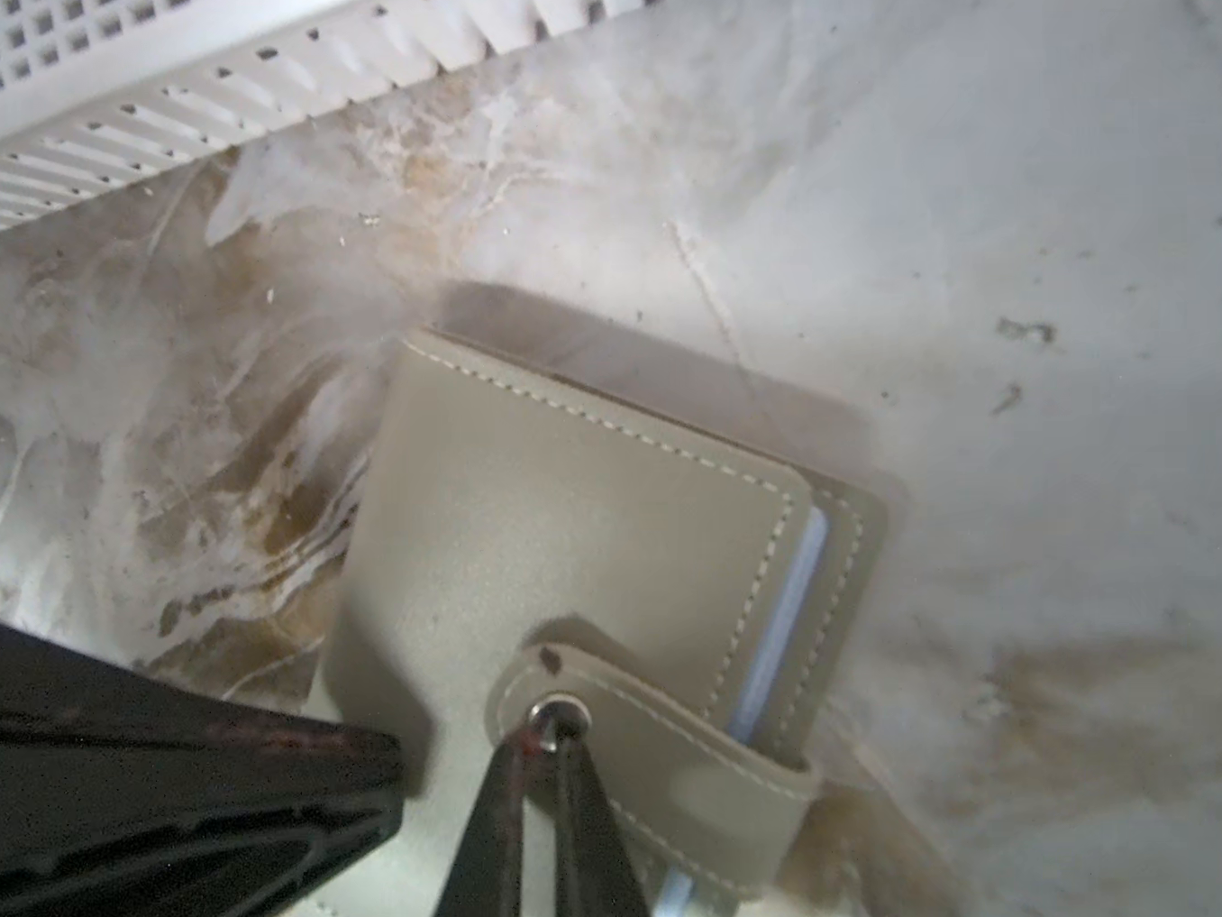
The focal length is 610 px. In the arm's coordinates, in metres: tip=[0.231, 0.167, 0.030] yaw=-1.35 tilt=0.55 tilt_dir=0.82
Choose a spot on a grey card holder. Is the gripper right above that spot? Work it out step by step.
Grey card holder: at (579, 552)
Where the gripper would land: (544, 780)
Error right in the image: about 0.005 m
Error up in the image: about 0.034 m
Image right, in the arm's axes = (cos(yaw), sin(yaw)) = (cos(-1.35), sin(-1.35)) = (0.219, -0.976)
Image up, in the arm's axes = (-sin(yaw), cos(yaw)) = (0.976, 0.219)
Move = error right * image right + error up * image up = 0.005 * (0.219, -0.976) + 0.034 * (0.976, 0.219) = (0.034, 0.003) m
New position = tip + move = (0.231, 0.167) + (0.034, 0.003) = (0.265, 0.170) m
Length of the move = sqrt(0.034^2 + 0.003^2) = 0.034 m
Lined up (within 0.02 m)? 0.034 >= 0.02, so no
